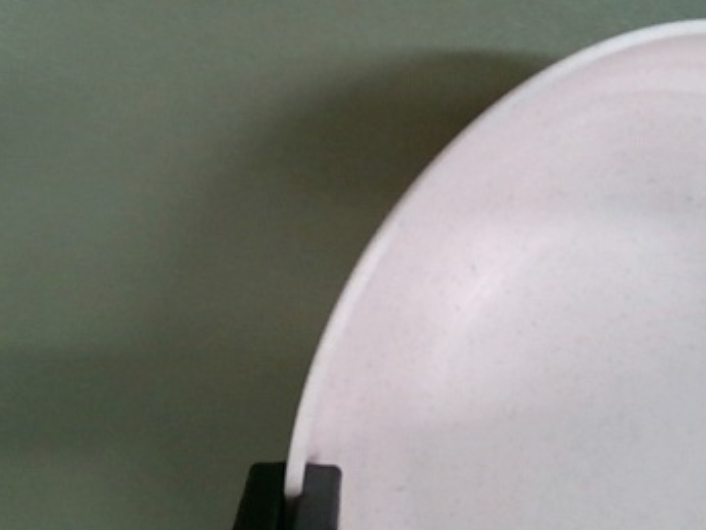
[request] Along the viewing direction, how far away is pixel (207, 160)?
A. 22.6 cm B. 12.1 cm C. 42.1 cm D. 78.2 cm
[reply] A.
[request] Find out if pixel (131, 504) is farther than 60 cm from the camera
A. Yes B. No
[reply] B.
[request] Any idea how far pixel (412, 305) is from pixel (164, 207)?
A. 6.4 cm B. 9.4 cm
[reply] B.
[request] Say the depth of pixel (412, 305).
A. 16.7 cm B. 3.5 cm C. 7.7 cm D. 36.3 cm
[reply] A.
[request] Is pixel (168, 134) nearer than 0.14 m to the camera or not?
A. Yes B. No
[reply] B.
